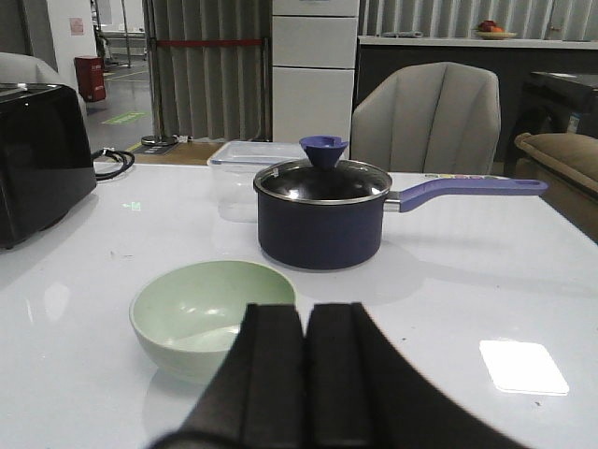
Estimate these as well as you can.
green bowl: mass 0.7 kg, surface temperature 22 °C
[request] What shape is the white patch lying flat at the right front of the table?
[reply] Roughly rectangular
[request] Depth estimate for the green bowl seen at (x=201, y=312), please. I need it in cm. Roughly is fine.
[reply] Approx. 45 cm
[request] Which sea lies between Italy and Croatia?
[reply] The Adriatic Sea lies between Italy and Croatia.
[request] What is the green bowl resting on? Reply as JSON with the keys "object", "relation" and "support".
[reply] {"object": "green bowl", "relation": "on", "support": "white table"}
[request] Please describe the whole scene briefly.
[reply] A white table holds a pale green bowl, a dark blue pot and a clear plastic container, with a black appliance at the left edge. Behind the table are light-coloured chairs, cabinets and a counter. The dark gripper reaches in from the bottom of the picture.
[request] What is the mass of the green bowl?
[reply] 0.7 kg
